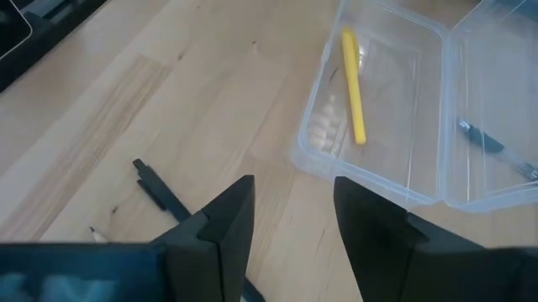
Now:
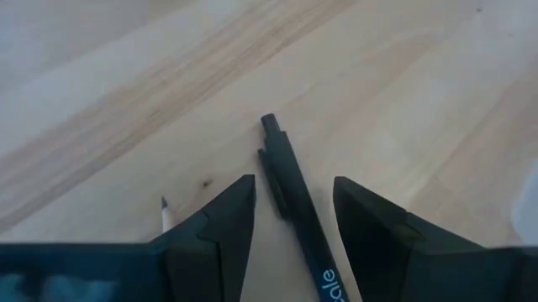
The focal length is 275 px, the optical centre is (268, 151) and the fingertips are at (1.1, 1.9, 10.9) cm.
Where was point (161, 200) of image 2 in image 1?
[90, 228]
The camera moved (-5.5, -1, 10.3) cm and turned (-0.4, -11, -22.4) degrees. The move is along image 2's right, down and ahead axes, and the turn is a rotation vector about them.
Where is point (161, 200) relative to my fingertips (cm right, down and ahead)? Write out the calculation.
In image 1: (90, 228)
Lens distortion: small
With the camera's turn undone = (90, 228) rotated by (0.4, 11, 22.4) degrees = (143, 162)
Disparity in y = 162 − 200 = -38 px
Pixels from centre = 162 − 151 = 11 px
Depth = (focal length × move down − pixels from centre × move ahead) / disparity = (275 × (-1) − 11 × 10.3) / (-38) = (-275 − 113.3) / (-38) = -388.3 / (-38) = 10.2 cm
Right of the camera = (x − centre x) × depth / focal length = (161 − 268) × 10.2 / 275 = -4.0 cm
Down from the camera = (y − centre y) × depth / focal length = (200 − 151) × 10.2 / 275 = 1.8 cm
Offset = (right, down, depth) − fingertips = (-4.0, 1.8, 10.2) − (1.1, 1.9, 10.9) = (-5.1, -0.1, -0.7) cm
Between the fingers? no
